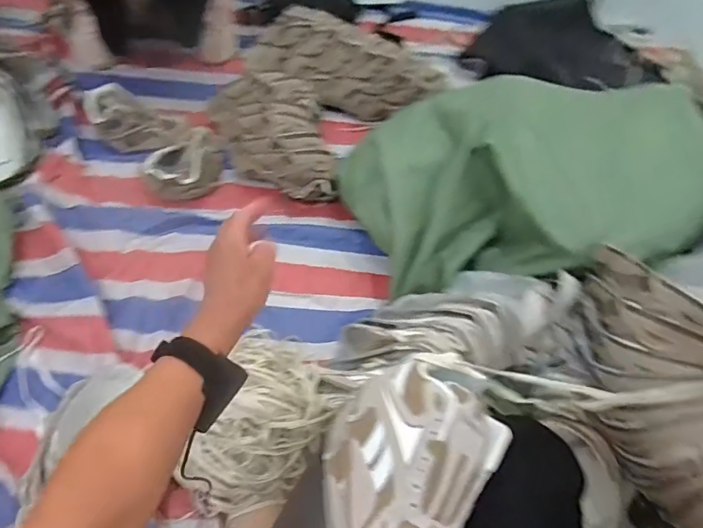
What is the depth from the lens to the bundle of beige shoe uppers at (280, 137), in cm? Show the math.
Edges: (283, 74), (284, 195)
Real size parallel to the image plane: about 28.3 cm
Apparent size = sqrt((284 - 283)^2 + (195 - 74)^2) = 121 px
Focal length: about 460 px
Depth = focal length * real size / apparent size = 460 * 28.3 / 121 = 107.6 cm
